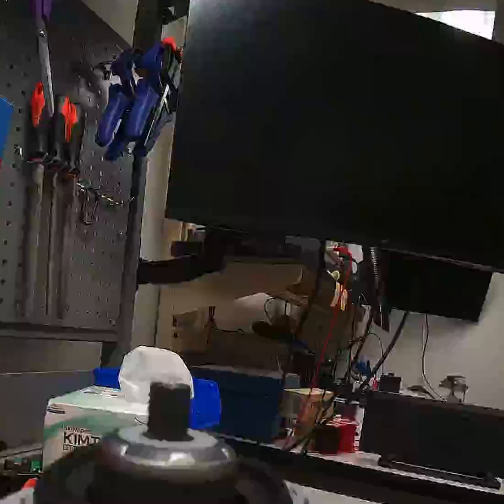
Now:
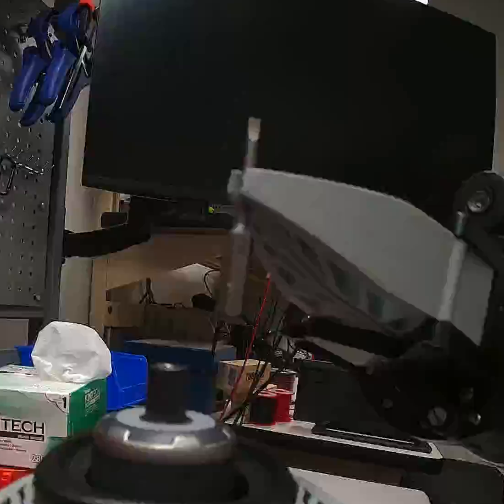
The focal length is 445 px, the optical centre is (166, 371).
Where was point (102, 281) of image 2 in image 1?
[169, 308]
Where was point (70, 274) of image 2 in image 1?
[142, 300]
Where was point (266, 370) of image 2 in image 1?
[332, 400]
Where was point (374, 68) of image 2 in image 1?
[448, 105]
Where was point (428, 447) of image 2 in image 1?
[496, 483]
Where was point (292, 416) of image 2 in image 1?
[357, 447]
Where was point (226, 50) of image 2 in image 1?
[305, 88]
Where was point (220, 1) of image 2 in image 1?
[298, 41]
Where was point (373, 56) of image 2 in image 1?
[447, 93]
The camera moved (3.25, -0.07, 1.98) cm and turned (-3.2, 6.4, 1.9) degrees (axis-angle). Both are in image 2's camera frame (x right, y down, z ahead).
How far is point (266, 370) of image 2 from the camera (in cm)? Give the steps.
Match in image 1: (332, 400)
Lens distortion: small
Corrected for the turn = (332, 400) rotated by (3.2, -6.4, -1.9) degrees = (278, 370)
Parallax in x = 278 - 266 = 12 px
Pixels from centre = 278 - 166 = 112 px
Depth = (focal length * move right - pixels from centre * move ahead) / parallax = (445 * 3.25 - 112 * 1.98) / 12 = (1446.25 - 221.76) / 12 = 1224.49 / 12 = 102.0 cm
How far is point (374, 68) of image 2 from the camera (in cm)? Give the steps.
Match in image 1: (448, 105)
Lens distortion: too large to triangulate
Depth by eye: about 55.8 cm
